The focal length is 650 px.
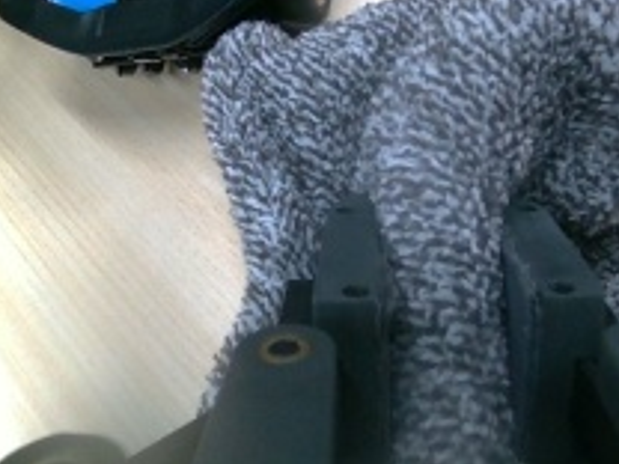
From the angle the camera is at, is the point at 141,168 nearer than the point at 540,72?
No

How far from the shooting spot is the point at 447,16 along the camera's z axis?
0.09 metres

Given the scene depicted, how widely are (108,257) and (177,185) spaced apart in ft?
0.08

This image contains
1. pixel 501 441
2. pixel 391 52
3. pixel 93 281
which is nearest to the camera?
pixel 501 441

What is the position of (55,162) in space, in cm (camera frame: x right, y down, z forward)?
(-6.5, -1.8, 17.3)

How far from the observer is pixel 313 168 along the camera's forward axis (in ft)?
0.32

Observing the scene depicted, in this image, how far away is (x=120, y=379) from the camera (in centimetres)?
14.9

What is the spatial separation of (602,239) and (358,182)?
0.130 feet

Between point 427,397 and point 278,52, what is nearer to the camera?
point 427,397

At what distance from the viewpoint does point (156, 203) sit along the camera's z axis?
0.16 m

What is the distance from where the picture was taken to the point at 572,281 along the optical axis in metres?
0.07

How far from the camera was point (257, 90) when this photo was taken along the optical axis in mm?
101

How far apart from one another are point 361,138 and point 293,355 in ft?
0.13

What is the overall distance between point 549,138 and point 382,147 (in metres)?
0.03

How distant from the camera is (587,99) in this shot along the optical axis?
0.09 metres

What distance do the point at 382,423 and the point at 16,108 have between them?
153mm

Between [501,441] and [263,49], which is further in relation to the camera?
[263,49]

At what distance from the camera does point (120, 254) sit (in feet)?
0.52

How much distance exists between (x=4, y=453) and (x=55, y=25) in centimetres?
9.5

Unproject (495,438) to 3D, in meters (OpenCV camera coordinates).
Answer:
(0.021, 0.023, 0.072)

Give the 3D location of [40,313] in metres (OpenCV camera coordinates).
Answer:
(-0.063, 0.019, 0.160)

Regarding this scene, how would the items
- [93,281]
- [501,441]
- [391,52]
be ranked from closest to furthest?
[501,441]
[391,52]
[93,281]

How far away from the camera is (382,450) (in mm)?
71
